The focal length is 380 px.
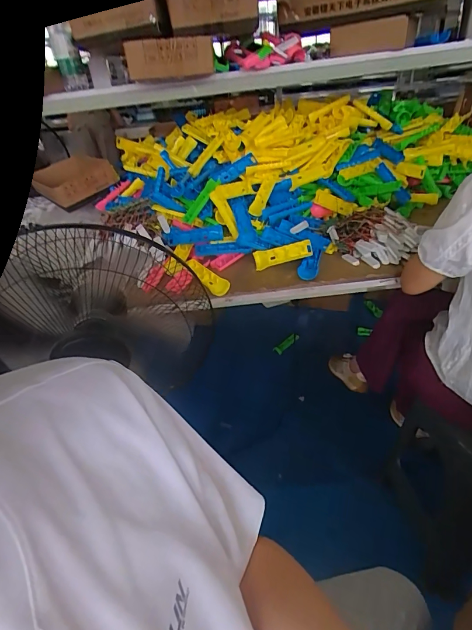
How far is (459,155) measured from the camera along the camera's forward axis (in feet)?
4.380

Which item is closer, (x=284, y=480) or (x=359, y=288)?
(x=359, y=288)

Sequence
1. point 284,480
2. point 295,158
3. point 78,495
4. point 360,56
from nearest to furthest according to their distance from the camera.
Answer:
point 78,495, point 360,56, point 295,158, point 284,480

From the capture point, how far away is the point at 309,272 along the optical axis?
3.337ft

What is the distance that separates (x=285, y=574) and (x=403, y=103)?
167.5cm

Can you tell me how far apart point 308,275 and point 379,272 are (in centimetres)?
18.8

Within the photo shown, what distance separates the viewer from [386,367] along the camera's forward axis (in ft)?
4.582

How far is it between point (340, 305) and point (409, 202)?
3.407 feet

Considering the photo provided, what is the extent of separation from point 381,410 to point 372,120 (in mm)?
1116

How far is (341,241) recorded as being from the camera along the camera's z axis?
3.660 ft

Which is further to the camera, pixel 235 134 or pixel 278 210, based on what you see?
pixel 235 134

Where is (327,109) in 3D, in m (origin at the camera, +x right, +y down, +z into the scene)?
(0.357, -0.802, 1.487)

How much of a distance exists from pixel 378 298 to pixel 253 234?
1329 millimetres

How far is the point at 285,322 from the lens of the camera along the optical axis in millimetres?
2300

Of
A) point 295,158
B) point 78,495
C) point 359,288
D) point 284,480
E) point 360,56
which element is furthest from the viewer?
point 284,480

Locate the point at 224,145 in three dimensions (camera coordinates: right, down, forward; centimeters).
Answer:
(-4.4, -61.7, 138.7)

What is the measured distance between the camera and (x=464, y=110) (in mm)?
1431

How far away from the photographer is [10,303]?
3.896 ft

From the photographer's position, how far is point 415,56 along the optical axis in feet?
3.811

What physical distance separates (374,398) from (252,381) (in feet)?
2.125

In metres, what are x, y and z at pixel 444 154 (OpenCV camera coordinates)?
(0.745, -0.573, 1.360)

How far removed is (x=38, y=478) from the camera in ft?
0.617

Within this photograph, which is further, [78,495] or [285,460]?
[285,460]
